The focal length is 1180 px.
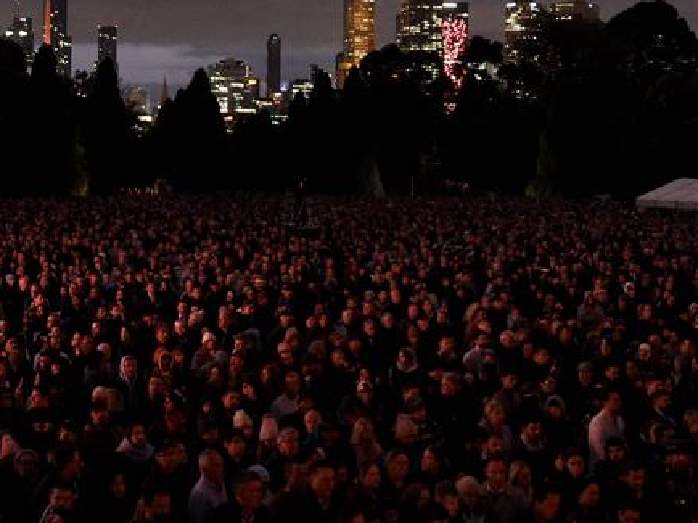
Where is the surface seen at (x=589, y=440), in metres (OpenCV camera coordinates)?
(1.80, 1.34, 9.55)

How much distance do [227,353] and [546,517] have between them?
5717 mm

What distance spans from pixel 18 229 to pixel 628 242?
12338 millimetres

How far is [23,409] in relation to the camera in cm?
963

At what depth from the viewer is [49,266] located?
1762 cm

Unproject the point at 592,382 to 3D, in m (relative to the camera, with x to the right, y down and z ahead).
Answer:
(2.18, 1.08, 11.37)

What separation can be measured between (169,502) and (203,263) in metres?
11.9

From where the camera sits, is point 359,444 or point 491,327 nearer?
point 359,444

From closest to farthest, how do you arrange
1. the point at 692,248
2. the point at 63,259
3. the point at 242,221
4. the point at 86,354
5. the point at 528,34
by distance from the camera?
1. the point at 86,354
2. the point at 63,259
3. the point at 692,248
4. the point at 242,221
5. the point at 528,34

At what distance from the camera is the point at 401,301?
15870 millimetres

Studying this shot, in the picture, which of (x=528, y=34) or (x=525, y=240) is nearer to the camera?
(x=525, y=240)

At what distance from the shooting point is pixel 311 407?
30.6ft

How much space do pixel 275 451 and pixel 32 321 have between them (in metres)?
6.53

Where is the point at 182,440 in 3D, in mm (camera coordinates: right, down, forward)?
(-1244, 1330, 8905)

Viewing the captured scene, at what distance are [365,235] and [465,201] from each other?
682 inches

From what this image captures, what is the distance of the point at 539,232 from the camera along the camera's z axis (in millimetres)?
27124

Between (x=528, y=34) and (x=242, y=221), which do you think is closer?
(x=242, y=221)

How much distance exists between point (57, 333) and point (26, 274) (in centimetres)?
512

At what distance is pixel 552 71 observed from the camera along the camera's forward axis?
76658mm

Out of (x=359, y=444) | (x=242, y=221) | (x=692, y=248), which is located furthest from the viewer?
(x=242, y=221)

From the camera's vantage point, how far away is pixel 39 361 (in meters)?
10.8

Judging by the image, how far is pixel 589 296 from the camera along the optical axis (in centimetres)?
1644

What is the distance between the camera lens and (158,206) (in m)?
33.9
